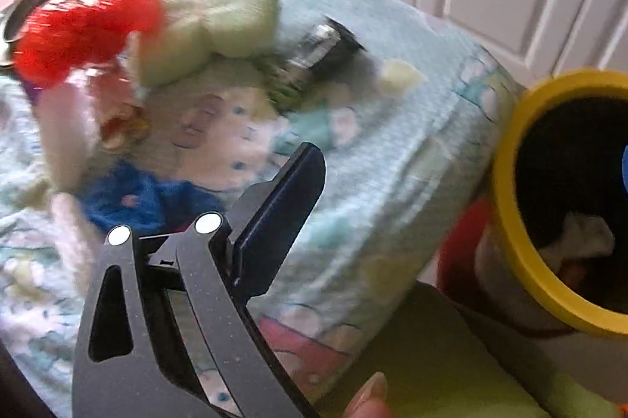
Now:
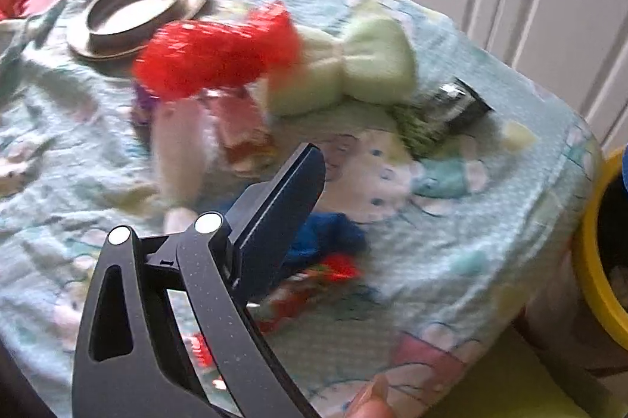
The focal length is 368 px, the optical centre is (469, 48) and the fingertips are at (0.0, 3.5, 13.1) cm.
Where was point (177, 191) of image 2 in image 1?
[59, 177]
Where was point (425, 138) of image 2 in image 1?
[287, 88]
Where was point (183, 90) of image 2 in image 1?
[49, 73]
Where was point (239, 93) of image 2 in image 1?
[113, 69]
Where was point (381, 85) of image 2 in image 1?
[241, 36]
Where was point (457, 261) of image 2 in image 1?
[319, 229]
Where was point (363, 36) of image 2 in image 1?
out of view
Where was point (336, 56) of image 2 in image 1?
[198, 13]
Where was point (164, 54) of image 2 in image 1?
[31, 40]
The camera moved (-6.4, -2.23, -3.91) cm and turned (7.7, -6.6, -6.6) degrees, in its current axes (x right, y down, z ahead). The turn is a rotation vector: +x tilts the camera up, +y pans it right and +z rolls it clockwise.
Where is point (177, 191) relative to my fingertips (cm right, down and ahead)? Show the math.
Same point in image 1: (59, 177)
Lens distortion: too large to triangulate
Estimated depth ≈ 15.4 cm
Right of the camera ≈ -17.3 cm
Down from the camera ≈ 8.5 cm
Offset = (right, down, depth) - fingertips = (-17.3, 8.5, 15.4) - (0.0, 3.5, 13.1) = (-17.3, 5.0, 2.3) cm
Between the fingers? no
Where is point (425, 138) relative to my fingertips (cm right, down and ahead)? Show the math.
Same point in image 1: (287, 88)
Lens distortion: too large to triangulate
Estimated depth ≈ 26.3 cm
Right of the camera ≈ -3.2 cm
Down from the camera ≈ 6.6 cm
Offset = (right, down, depth) - fingertips = (-3.2, 6.6, 26.3) - (0.0, 3.5, 13.1) = (-3.2, 3.1, 13.2) cm
Between the fingers? no
